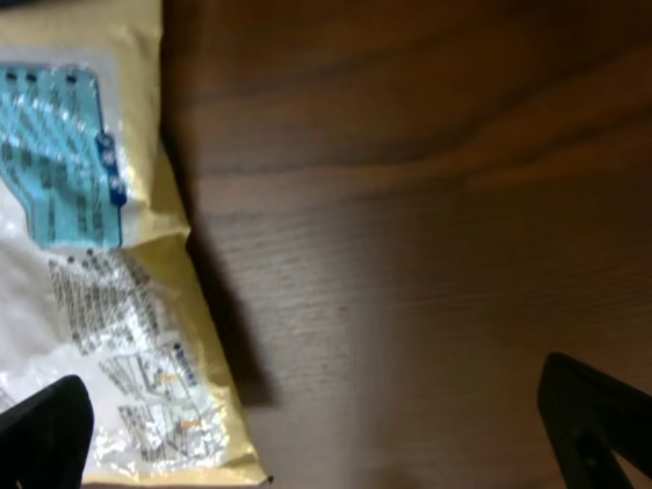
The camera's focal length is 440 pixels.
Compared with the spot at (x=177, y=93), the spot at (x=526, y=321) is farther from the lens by 51 mm.
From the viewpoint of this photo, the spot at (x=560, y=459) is 93 mm away.
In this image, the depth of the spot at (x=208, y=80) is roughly 150 mm.
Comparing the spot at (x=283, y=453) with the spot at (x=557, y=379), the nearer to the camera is the spot at (x=557, y=379).
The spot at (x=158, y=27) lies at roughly 118 mm from the camera.
